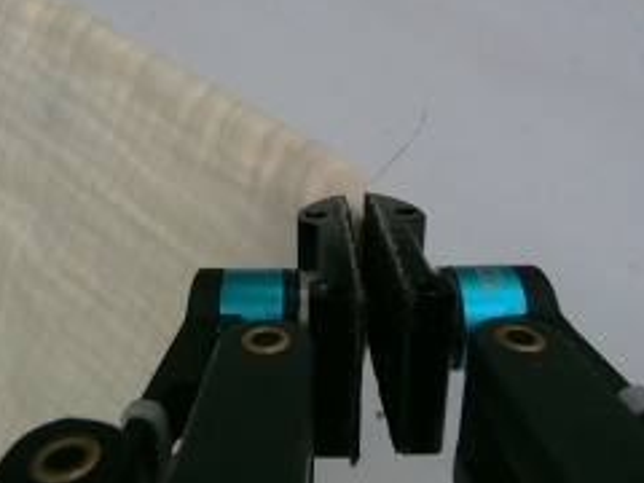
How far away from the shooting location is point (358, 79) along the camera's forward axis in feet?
0.79

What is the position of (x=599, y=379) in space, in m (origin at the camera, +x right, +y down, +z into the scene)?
(0.029, 0.015, 0.063)

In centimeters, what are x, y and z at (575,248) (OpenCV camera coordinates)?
(8.0, 0.2, 18.9)

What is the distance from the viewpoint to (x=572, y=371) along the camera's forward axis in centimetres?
6.4

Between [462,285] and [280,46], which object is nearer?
[462,285]

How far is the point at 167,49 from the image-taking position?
26.4 centimetres

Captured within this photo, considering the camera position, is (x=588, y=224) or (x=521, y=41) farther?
(x=521, y=41)

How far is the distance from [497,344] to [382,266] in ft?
0.09

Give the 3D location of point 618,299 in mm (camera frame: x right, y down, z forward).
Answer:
(88, 17, 179)

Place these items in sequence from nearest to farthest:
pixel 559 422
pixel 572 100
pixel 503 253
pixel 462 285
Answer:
1. pixel 559 422
2. pixel 462 285
3. pixel 503 253
4. pixel 572 100

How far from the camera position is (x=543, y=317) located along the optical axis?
3.15 inches

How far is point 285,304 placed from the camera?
0.08m

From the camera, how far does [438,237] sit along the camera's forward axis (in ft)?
0.65

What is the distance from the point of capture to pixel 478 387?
0.228 ft

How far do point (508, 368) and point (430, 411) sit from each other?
0.02 meters

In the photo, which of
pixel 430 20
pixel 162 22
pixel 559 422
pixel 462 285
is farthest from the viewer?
pixel 162 22

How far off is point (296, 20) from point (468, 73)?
8.4cm

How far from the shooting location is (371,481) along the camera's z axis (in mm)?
160

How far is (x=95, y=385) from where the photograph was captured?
170 millimetres

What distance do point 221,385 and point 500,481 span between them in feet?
0.11

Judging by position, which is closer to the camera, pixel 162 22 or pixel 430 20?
pixel 430 20

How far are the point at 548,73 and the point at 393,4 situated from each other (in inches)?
3.05

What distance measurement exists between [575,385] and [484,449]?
1.4 cm
